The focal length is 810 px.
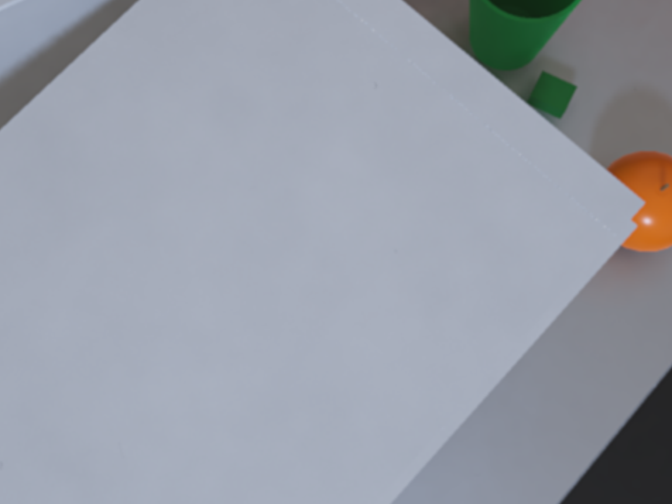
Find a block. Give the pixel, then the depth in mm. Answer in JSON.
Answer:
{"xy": [551, 95], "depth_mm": 592}

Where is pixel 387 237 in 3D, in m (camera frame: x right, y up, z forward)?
(0.019, 0.005, 0.300)

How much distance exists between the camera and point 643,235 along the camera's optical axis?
53.5 centimetres

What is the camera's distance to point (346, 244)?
0.301 metres

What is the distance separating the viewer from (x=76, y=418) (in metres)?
0.294

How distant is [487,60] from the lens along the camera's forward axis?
0.602m

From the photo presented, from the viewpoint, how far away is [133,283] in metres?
0.302

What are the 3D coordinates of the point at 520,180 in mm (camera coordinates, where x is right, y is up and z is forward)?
(69, 27, 302)

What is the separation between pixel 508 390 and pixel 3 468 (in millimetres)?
368

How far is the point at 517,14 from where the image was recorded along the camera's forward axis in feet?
2.023

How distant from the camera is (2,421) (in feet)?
0.969

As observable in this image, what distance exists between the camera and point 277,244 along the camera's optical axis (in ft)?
0.991
